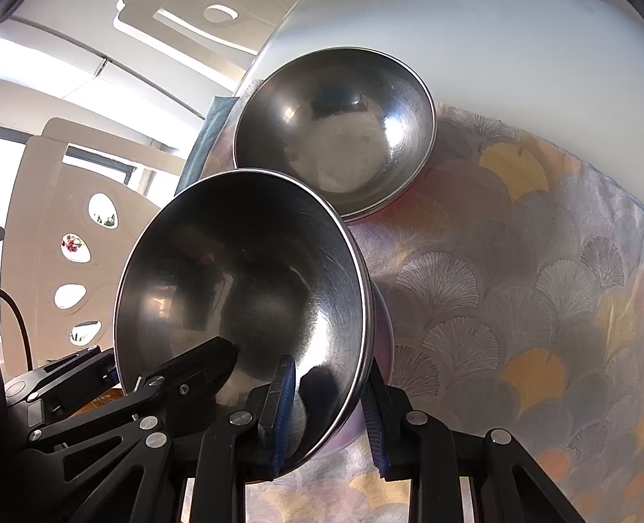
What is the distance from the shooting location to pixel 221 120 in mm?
220

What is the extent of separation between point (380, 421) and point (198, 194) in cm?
12.2

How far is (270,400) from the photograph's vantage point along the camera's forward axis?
0.272 feet

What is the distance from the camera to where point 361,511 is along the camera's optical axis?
155 mm

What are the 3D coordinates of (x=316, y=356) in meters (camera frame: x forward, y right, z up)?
(0.132, -0.002, -0.046)

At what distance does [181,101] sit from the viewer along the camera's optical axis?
23.51 inches

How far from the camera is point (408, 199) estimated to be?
0.168 m

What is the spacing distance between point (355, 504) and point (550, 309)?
202 millimetres

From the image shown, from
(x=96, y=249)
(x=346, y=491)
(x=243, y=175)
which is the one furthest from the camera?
(x=96, y=249)

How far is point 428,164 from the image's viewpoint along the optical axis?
0.545ft

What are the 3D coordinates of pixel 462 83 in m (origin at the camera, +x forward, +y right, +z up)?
(0.163, 0.105, 0.138)

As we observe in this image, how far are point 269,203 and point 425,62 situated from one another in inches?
7.07

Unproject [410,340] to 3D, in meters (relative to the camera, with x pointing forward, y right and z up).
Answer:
(0.161, 0.054, -0.048)

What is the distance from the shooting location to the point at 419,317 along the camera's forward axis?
0.526 feet

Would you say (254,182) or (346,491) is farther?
(346,491)

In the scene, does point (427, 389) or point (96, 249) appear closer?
point (427, 389)

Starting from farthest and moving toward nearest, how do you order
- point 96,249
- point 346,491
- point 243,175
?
point 96,249 → point 346,491 → point 243,175

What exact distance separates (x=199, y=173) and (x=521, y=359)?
0.282 metres

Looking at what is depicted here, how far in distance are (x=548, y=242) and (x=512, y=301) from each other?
47 mm

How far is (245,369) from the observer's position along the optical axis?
0.141 meters

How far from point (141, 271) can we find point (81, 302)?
9.52 inches

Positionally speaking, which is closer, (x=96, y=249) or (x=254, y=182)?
(x=254, y=182)

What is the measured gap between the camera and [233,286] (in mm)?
151
